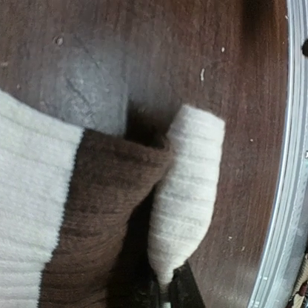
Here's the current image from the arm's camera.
Measured left/right from the fingertips, the silver metal rail seen at (292, 138) sits 13 cm right.
In the pointing direction, the distance still to close between the jaws and the silver metal rail seen at (292, 138) is 14 cm.
